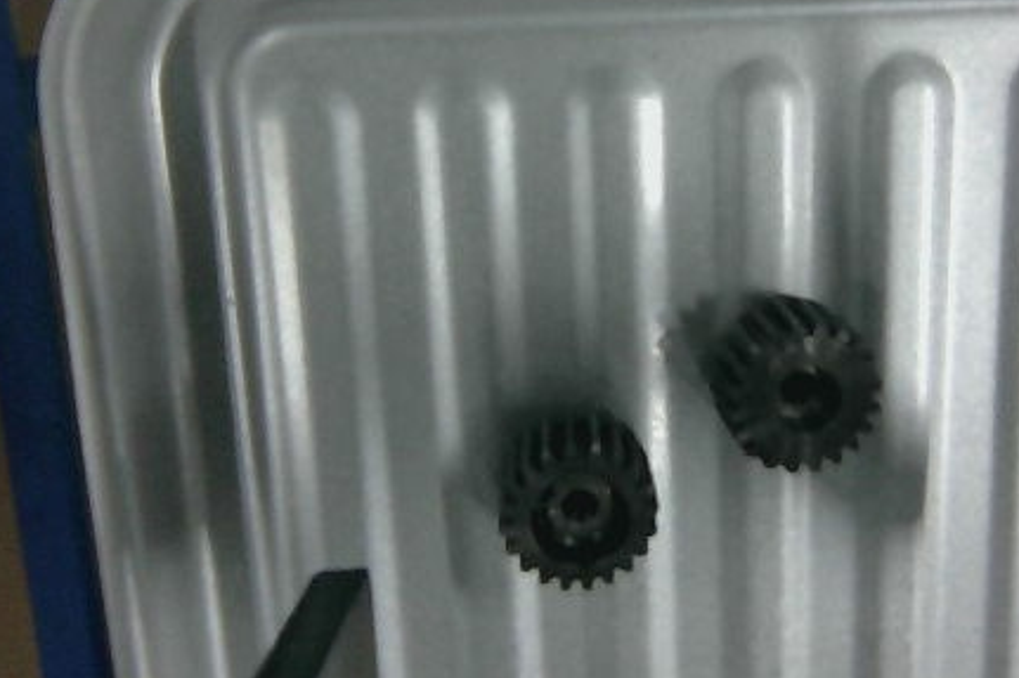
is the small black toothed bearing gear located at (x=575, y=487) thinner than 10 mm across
no
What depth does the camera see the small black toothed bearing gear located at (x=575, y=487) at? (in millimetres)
I'd estimate 155 mm.
